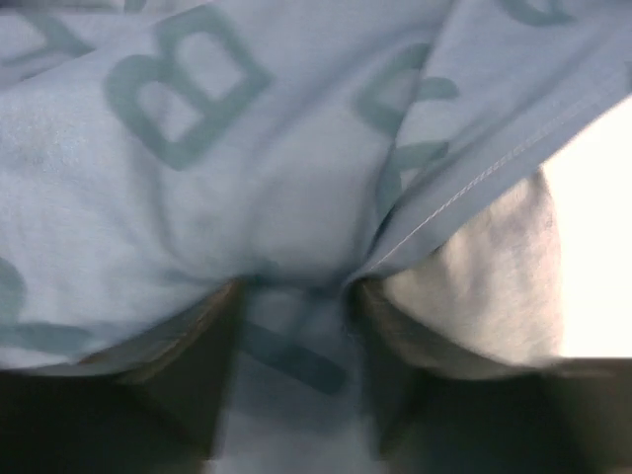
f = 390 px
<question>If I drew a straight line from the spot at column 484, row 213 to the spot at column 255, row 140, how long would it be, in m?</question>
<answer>About 0.079 m</answer>
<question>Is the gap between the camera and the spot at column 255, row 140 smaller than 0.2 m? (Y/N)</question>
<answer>Y</answer>
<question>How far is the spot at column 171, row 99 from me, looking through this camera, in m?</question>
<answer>About 0.129 m</answer>
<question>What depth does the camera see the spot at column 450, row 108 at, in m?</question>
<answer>About 0.124 m</answer>
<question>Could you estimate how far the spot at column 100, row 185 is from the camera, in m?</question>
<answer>About 0.126 m</answer>
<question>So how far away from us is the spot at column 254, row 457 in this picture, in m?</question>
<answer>About 0.126 m</answer>
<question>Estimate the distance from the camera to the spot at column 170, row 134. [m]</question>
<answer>About 0.128 m</answer>
